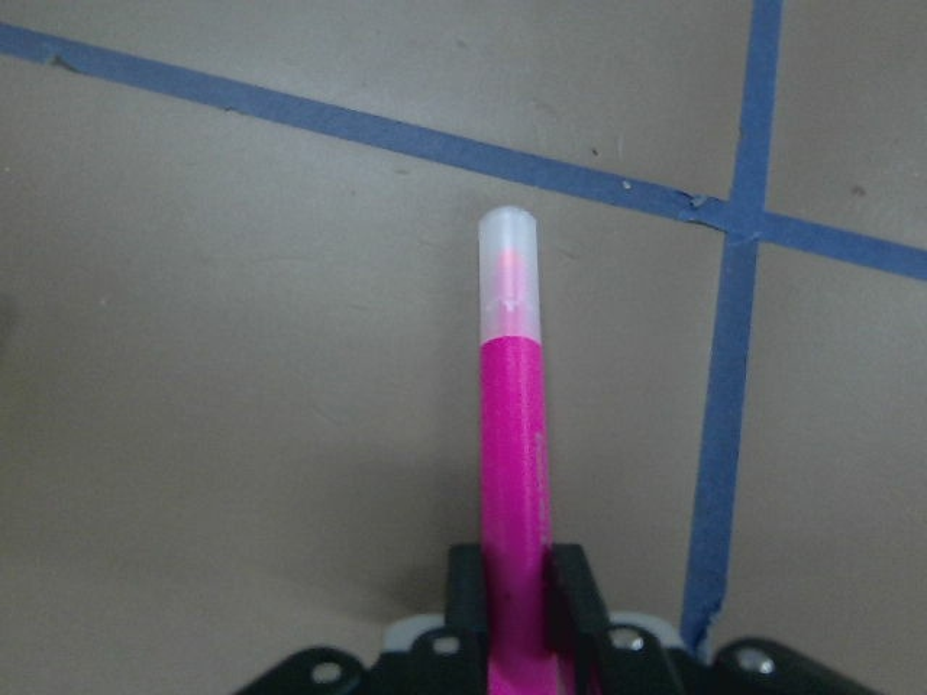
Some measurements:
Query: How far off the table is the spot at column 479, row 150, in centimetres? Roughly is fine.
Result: 0
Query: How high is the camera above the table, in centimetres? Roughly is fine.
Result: 17
